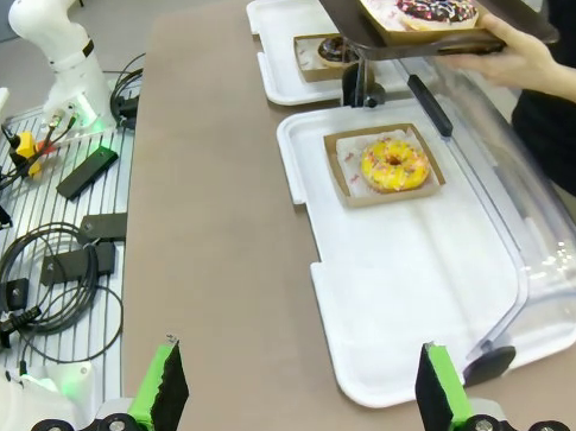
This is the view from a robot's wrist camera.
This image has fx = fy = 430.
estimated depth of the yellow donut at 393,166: 576mm.
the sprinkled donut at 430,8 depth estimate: 433mm.
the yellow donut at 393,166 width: 95mm.
